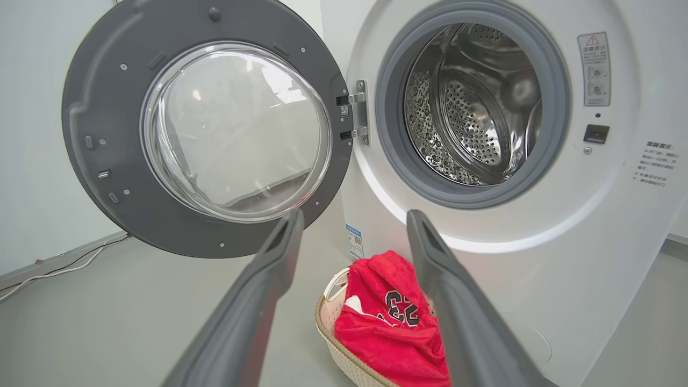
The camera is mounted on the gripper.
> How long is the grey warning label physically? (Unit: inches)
About 3.2 inches.
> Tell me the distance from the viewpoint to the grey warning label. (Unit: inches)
About 11.6 inches.
